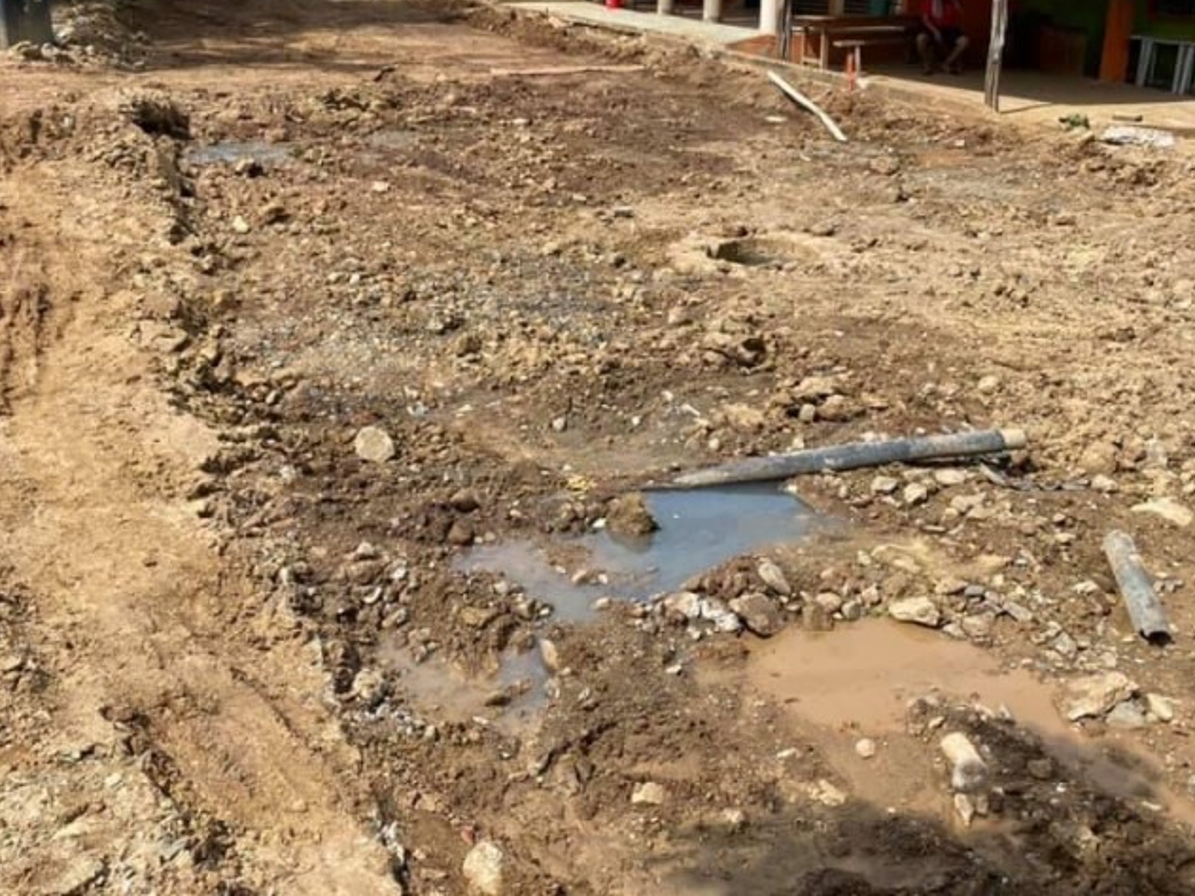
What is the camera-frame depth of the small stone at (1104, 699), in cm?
407.0
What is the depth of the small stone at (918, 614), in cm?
456.2
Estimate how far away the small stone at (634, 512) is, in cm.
523.4
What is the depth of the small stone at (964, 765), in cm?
374.4
